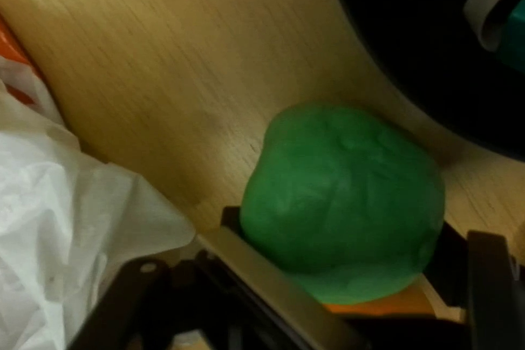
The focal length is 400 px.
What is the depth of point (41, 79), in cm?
21.2
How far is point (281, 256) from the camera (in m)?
0.12
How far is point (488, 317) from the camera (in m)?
0.09
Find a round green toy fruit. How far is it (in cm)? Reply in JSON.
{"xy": [342, 205], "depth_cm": 12.0}
